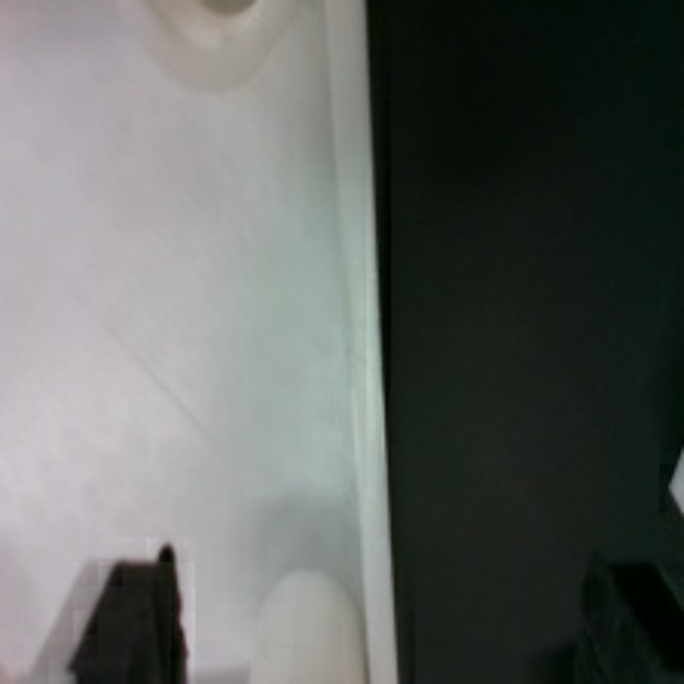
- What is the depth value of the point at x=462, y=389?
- Roughly 132 millimetres.
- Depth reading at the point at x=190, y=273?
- Maybe 122 millimetres.
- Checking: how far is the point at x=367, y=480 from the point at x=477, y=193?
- Best guess: 54 millimetres.
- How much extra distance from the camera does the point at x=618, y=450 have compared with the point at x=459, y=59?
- Around 26 millimetres, I think.
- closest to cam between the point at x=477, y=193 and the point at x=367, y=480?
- The point at x=477, y=193 is nearer.
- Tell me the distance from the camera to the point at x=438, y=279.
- Maybe 124 millimetres.
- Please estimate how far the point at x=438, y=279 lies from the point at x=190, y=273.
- I get 63 millimetres.
